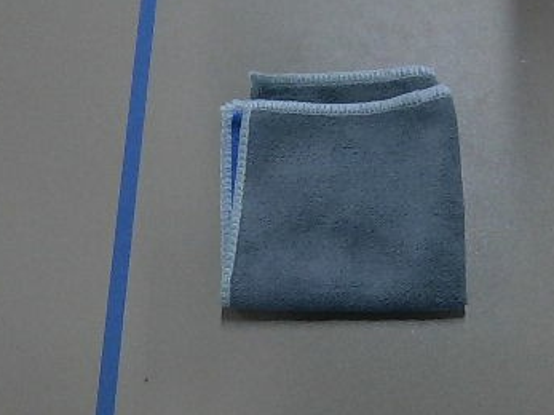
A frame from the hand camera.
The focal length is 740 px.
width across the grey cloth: 128 mm
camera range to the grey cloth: 387 mm
